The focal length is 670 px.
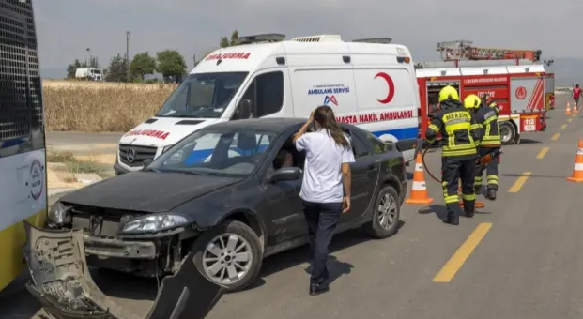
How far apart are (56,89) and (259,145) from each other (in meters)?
23.1

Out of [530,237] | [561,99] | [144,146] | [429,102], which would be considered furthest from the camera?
[561,99]

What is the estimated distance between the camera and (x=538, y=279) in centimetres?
617

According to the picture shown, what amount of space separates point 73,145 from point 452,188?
14.3m

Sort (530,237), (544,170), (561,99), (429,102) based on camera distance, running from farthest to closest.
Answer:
(561,99)
(429,102)
(544,170)
(530,237)

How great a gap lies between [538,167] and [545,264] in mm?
8813

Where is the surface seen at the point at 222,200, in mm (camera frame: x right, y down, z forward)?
(-601, 353, 5797)

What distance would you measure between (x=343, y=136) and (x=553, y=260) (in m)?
2.73

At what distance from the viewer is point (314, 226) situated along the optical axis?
597 cm

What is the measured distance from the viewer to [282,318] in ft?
17.2

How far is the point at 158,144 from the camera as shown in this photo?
950 cm

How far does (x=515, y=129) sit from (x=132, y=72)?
6105 cm

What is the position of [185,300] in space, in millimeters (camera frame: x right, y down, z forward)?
(-707, 942, 4475)

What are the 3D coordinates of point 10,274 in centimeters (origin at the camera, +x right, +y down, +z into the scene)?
(-216, 88, 518)

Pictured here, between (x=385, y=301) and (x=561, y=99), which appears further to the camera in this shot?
(x=561, y=99)

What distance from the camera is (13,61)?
5.40 meters

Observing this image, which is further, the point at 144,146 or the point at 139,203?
the point at 144,146

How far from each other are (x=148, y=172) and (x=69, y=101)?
21.8 metres

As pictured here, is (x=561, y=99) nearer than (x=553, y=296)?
No

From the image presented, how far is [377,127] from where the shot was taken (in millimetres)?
12671

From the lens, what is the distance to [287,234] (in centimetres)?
645

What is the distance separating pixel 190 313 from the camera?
4.54 meters

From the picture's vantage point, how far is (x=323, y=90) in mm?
11586
